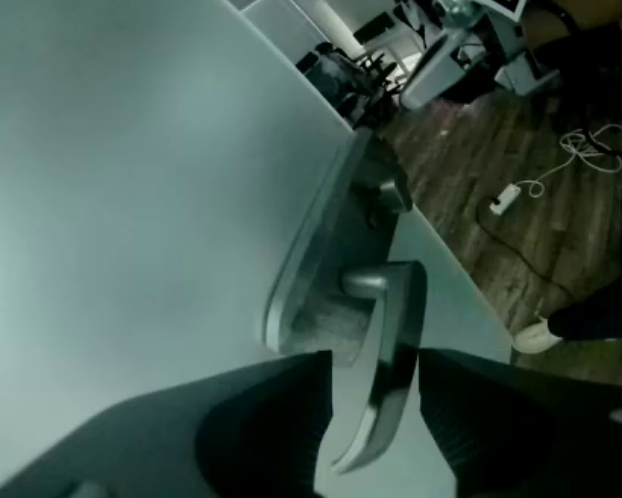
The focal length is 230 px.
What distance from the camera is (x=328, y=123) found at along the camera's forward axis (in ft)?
0.558

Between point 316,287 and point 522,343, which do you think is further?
point 522,343

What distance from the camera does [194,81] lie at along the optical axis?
4.72 inches

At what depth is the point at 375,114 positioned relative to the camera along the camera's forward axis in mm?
2523

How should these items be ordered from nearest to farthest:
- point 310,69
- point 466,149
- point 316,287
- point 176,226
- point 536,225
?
1. point 176,226
2. point 316,287
3. point 536,225
4. point 466,149
5. point 310,69

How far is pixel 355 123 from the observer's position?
8.614 feet

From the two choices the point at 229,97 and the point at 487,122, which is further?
the point at 487,122

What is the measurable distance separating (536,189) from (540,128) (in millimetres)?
534

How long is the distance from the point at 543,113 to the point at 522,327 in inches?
56.90

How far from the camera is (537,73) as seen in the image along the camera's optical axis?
125 millimetres

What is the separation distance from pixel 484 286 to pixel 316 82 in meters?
2.946

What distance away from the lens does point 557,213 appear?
2.156 ft

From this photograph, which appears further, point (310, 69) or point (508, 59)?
point (310, 69)

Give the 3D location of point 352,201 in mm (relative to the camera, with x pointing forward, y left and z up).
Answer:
(159, -29, 34)

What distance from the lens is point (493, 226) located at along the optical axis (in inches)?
36.00

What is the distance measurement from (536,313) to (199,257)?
42.90 inches

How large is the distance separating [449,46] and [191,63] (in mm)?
225

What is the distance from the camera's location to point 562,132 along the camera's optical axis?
0.721 meters

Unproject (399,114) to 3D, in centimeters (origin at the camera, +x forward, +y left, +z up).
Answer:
(222.7, -94.2, 155.6)

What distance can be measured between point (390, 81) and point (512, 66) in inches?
120.97

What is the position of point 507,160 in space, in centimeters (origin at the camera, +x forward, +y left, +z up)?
(98.1, -115.1, 54.9)

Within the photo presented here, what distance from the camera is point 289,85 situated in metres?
0.151

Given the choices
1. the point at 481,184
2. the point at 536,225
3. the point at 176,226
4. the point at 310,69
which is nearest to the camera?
the point at 176,226
